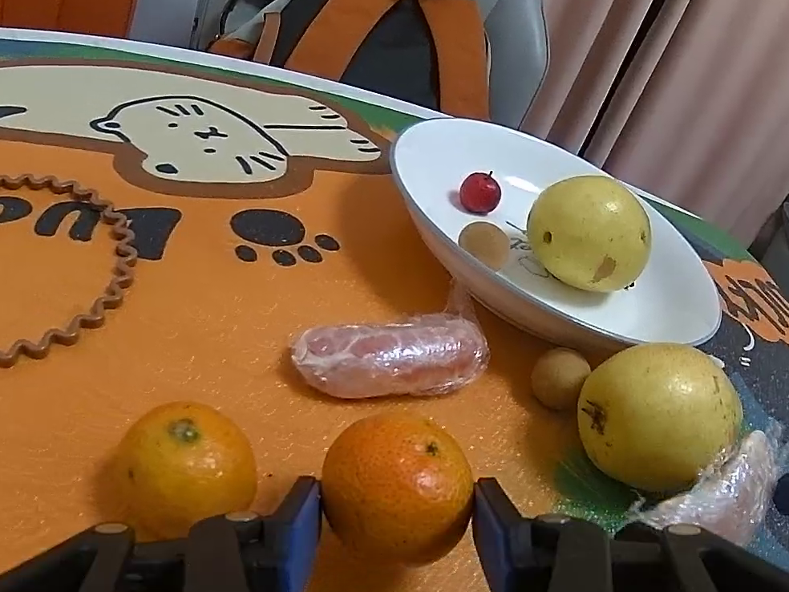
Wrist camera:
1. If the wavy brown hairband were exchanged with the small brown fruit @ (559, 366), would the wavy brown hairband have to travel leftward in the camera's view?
no
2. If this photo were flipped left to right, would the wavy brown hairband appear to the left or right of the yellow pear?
right
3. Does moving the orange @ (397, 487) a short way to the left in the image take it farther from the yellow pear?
yes
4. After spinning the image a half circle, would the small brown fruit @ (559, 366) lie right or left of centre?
left
